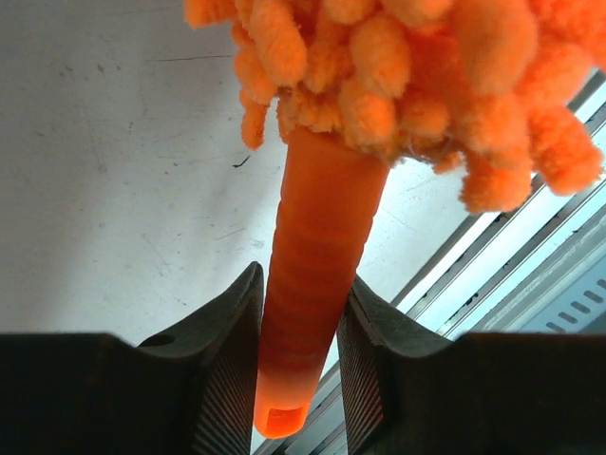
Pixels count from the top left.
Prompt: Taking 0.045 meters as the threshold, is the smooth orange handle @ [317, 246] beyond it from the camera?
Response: yes

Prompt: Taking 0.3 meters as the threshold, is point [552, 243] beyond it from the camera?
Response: no

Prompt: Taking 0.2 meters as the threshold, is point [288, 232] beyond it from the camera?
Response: no

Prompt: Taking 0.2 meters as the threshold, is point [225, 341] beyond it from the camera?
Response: no

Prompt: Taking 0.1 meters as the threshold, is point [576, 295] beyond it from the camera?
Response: yes

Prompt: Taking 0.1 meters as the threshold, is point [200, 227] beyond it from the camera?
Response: yes

